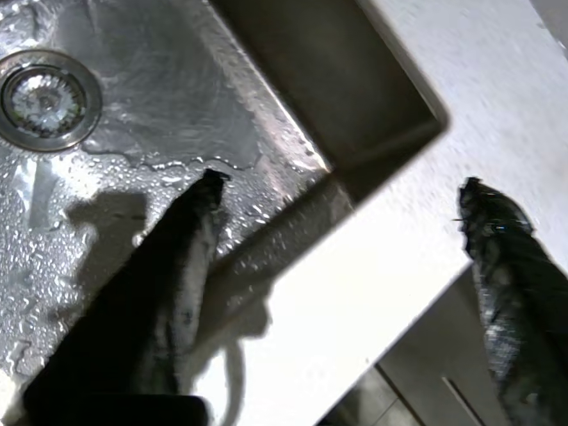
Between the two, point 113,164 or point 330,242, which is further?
point 113,164

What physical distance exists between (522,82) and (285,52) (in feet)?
0.806

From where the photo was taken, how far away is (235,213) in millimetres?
510

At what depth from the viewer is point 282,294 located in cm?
30.3

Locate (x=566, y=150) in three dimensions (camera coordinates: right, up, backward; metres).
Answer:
(0.282, 0.063, -0.413)

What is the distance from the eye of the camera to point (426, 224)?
0.350 metres

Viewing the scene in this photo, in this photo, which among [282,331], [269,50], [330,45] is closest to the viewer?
[282,331]

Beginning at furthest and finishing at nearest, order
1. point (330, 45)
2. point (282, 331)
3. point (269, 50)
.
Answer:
point (269, 50)
point (330, 45)
point (282, 331)

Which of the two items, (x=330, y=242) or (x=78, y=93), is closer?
(x=330, y=242)

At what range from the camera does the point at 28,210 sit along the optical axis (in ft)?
1.470

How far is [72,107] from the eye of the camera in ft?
1.546

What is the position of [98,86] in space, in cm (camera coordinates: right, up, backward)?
(-20.8, 14.1, -48.1)

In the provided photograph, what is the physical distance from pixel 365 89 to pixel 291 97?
12.5 cm

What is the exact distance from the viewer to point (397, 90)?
38.4 centimetres

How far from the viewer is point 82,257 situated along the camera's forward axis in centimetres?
45.9

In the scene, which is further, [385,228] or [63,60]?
[63,60]

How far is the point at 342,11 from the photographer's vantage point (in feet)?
1.233

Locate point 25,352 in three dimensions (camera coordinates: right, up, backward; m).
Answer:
(-0.264, -0.143, -0.432)

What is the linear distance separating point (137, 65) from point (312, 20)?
0.707 feet

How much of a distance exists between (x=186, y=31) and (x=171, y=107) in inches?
3.88

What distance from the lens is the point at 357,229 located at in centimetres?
32.9

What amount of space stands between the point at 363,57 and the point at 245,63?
0.190 m

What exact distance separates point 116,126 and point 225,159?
127 millimetres
